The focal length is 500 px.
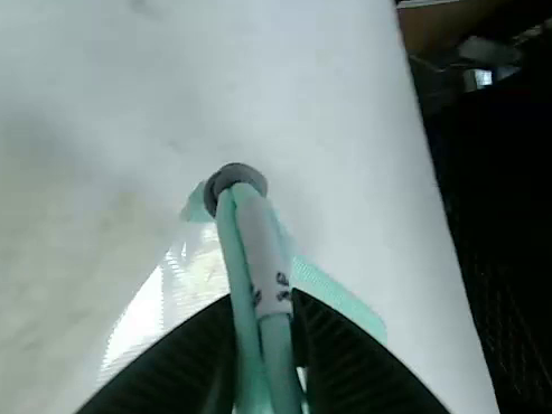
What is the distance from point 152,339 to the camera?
0.285 m

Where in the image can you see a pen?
(255, 241)

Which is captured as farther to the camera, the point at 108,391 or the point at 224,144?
the point at 224,144

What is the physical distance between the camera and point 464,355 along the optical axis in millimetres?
407

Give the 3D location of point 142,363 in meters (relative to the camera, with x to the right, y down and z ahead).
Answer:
(-0.027, 0.032, 0.103)

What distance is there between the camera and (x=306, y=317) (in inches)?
4.81

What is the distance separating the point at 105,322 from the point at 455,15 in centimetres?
108.4

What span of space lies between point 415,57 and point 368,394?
4.283ft

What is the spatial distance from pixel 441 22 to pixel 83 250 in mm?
1072

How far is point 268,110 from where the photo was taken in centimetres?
34.3

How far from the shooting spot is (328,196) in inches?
14.17

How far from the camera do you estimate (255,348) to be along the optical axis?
0.118m

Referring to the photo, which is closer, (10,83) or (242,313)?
(242,313)

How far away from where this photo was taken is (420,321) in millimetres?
389

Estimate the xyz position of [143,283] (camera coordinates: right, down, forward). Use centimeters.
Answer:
(-7.5, 4.4, 28.7)

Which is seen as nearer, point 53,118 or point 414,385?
point 414,385

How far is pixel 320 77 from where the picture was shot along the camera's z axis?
0.369m

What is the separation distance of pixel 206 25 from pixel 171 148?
0.278ft
